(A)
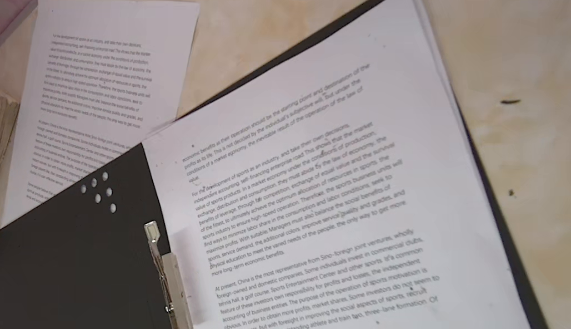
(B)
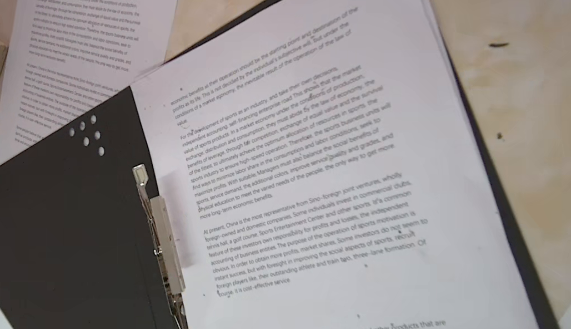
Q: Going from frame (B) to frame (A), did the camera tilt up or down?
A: up
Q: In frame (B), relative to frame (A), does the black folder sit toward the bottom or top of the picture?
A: top
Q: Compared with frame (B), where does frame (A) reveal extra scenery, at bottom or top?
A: top
